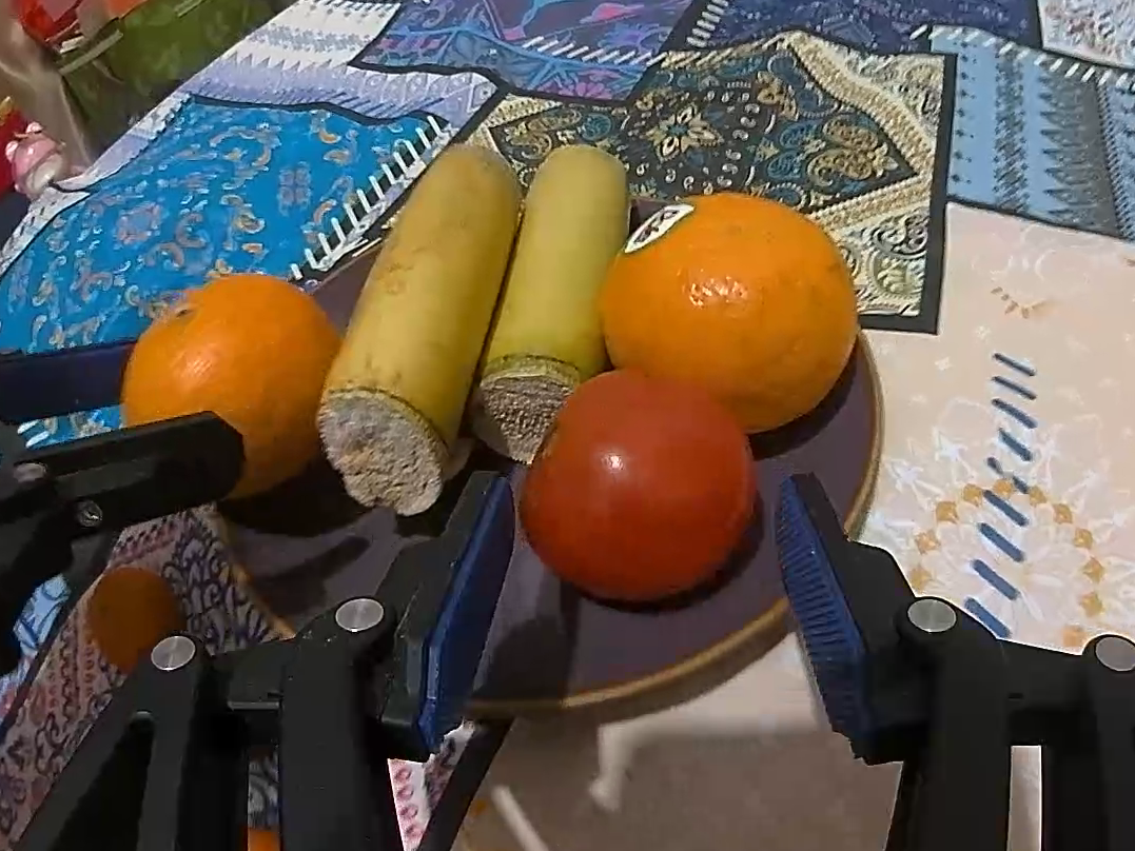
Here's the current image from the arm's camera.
Question: Someone wants to drag the large orange at 232,363 to the red tomato at 638,483. Do they drag it right or left in the picture?
Answer: right

Question: Is the red tomato at 638,483 narrow enough to be grasped by fingers that can open only to 70 millimetres?
Answer: Yes.

